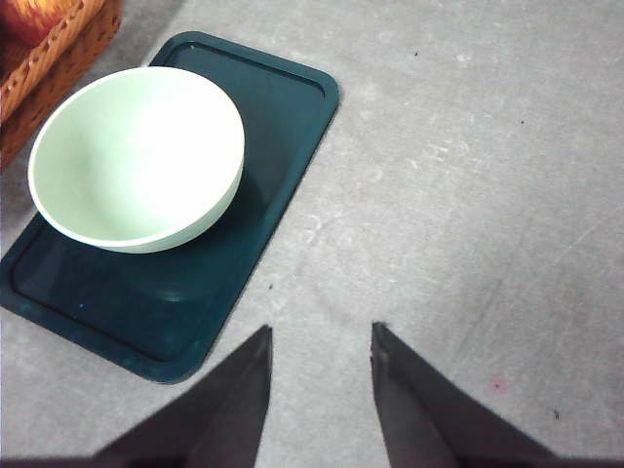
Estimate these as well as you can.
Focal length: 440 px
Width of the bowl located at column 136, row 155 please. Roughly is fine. Best guess: 13 centimeters.
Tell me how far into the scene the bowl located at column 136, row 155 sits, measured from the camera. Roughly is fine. 33 centimeters from the camera.
